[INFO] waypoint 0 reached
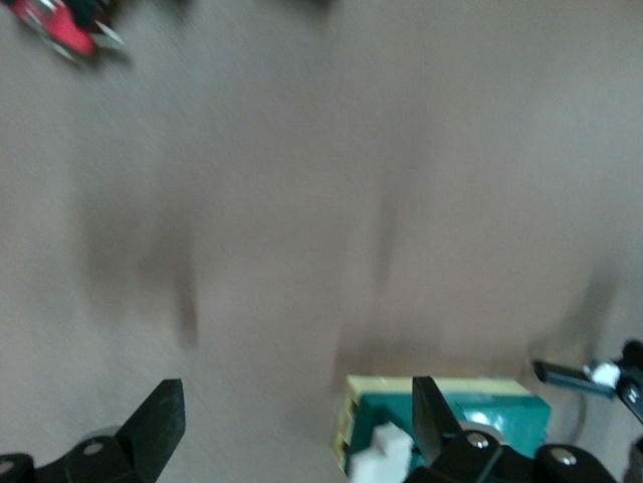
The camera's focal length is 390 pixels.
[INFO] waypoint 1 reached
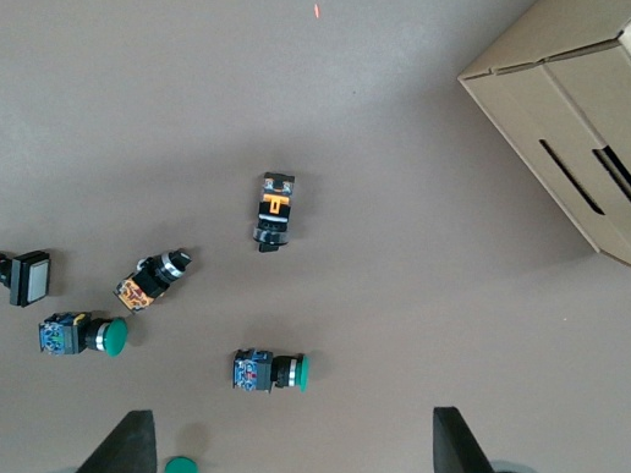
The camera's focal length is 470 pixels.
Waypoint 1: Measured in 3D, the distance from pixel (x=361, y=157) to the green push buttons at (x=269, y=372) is 242mm.
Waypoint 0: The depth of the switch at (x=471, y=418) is 204mm.
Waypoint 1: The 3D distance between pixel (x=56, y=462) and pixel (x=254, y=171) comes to 418mm.
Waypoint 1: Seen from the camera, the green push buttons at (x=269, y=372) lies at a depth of 498mm.
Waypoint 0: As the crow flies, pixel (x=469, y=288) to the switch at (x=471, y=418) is 69mm.
